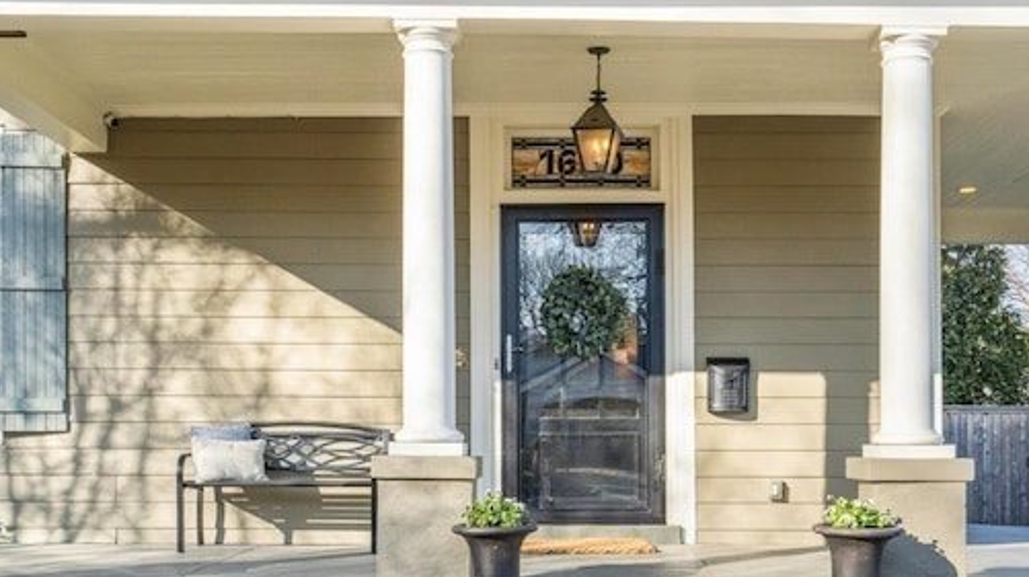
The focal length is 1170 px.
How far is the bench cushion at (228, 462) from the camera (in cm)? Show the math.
Endpoints: (191, 459), (264, 460)
Physical span ~ 37.4 cm
Span in pixels = sqrt((264 - 191)**2 + (460 - 459)**2) = 73 px
Distance from the camera = focal length * physical span / span in pixels = 1170 * 37.4 / 73 = 599.4 cm
